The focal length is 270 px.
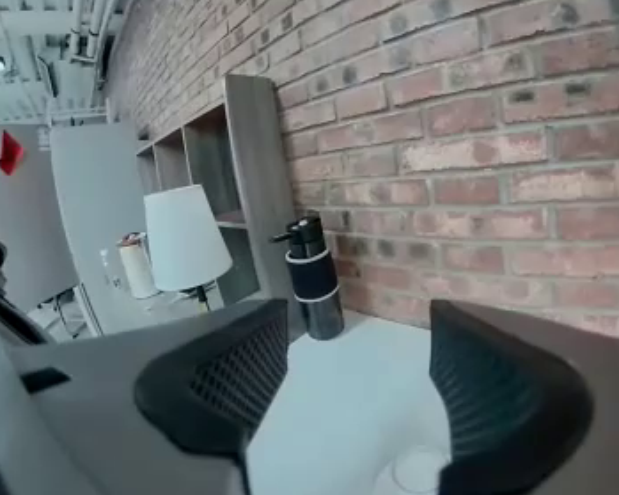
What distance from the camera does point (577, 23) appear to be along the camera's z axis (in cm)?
15.4

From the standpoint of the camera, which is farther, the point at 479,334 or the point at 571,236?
the point at 571,236

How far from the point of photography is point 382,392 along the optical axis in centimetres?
42.4

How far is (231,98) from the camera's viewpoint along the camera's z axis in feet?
1.658

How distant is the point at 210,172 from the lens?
75.5 centimetres

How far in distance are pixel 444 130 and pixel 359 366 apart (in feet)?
1.434

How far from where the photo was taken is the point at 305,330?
2.164ft

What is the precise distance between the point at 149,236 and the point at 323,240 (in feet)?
1.086

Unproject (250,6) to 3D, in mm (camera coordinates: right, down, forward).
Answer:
(-188, -628, 535)

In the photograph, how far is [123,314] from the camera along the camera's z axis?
2.869 feet

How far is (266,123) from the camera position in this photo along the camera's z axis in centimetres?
57.8

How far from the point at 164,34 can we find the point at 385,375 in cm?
159.2

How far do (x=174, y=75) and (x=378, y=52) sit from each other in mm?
1045

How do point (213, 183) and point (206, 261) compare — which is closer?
point (206, 261)

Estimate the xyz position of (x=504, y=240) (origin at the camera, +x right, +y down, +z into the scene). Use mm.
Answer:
(297, 4, 353)

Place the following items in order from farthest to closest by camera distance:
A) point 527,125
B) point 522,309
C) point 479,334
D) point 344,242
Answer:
point 344,242 > point 522,309 > point 527,125 > point 479,334

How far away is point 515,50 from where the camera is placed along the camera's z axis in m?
0.228

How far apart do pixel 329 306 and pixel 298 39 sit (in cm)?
57.5

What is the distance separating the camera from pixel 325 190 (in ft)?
1.907

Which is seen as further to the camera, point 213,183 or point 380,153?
point 213,183

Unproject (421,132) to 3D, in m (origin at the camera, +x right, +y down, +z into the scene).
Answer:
(0.180, -0.181, 0.378)

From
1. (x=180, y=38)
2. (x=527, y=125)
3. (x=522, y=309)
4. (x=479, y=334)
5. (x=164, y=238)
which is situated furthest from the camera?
(x=180, y=38)

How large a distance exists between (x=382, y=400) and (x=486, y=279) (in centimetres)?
25.7
